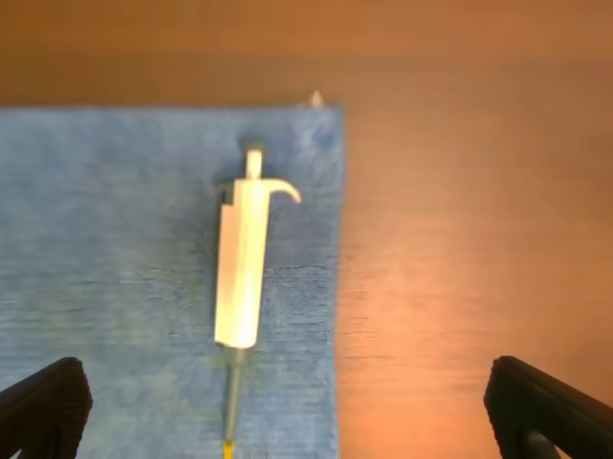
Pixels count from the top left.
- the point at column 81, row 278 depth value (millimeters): 311
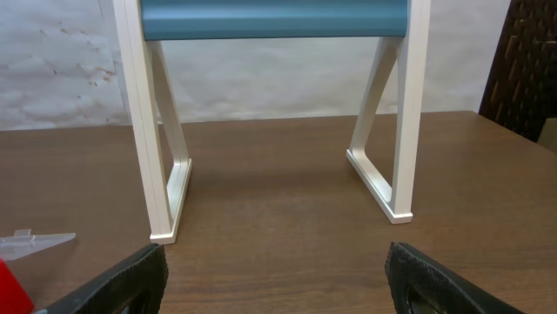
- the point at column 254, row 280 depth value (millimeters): 288
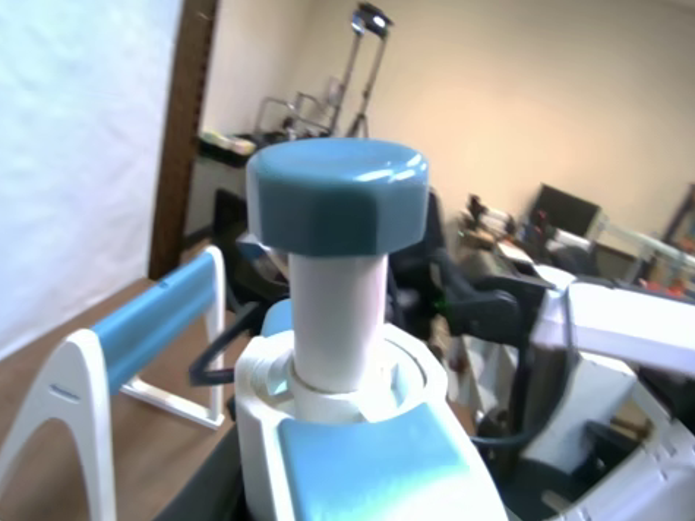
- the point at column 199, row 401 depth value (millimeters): 768
